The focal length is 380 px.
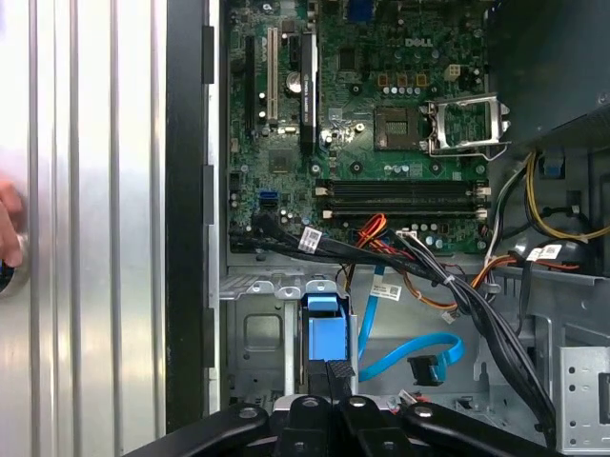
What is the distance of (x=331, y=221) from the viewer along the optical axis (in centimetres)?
35.4

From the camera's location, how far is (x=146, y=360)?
372mm

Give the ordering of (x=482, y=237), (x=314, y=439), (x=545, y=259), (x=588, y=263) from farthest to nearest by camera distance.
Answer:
(x=482, y=237) → (x=588, y=263) → (x=545, y=259) → (x=314, y=439)

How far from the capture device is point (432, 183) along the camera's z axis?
1.156ft

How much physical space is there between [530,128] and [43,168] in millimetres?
448

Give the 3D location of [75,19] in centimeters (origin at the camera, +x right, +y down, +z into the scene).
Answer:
(-22.7, -21.4, 37.4)

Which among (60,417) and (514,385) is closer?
(514,385)

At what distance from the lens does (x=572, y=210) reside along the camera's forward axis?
36.7 centimetres

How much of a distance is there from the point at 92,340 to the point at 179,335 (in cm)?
23.1

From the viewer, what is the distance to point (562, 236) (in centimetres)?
32.4

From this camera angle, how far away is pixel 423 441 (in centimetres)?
10.7

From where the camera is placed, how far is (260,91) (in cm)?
35.3

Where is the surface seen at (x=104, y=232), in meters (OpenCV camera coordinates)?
(-0.196, 0.000, 0.372)

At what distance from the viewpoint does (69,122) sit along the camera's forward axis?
14.64 inches

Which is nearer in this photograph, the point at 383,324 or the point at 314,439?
the point at 314,439

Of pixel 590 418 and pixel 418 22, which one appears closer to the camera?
pixel 590 418

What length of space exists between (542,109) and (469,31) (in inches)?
4.91

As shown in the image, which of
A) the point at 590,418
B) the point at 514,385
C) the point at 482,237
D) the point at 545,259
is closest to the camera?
the point at 590,418

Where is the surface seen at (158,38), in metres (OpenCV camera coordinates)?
(-0.145, -0.196, 0.379)

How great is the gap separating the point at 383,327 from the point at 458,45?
284 mm

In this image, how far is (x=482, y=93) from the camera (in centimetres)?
35.9

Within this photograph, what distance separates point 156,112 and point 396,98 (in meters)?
0.24

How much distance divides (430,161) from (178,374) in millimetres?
286
